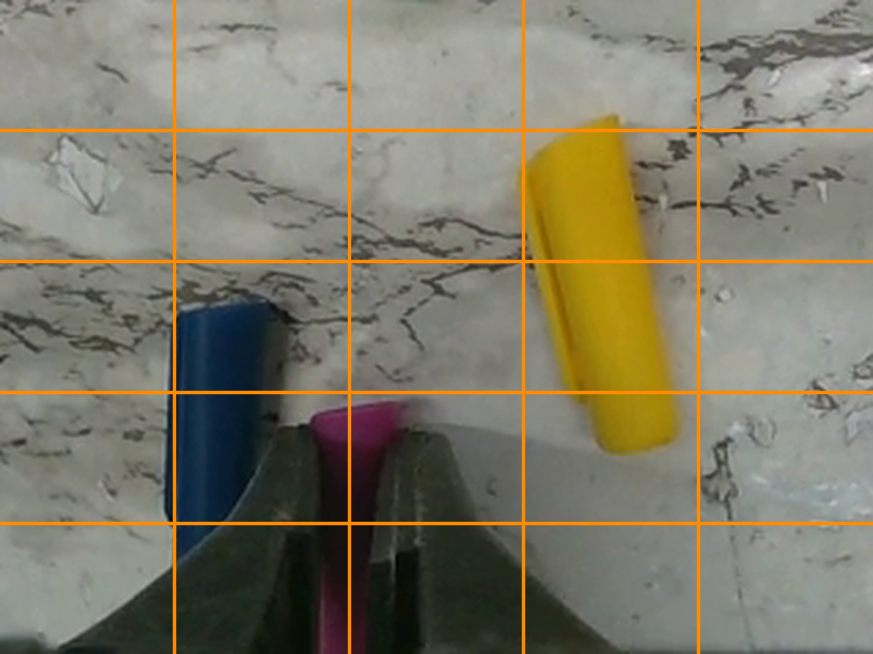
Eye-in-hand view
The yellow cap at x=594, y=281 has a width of 0.6 inches.
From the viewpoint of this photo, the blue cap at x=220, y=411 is 5.8 inches away.
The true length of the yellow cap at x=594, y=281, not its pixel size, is 1.6 inches.
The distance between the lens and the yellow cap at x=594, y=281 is 5.3 inches.
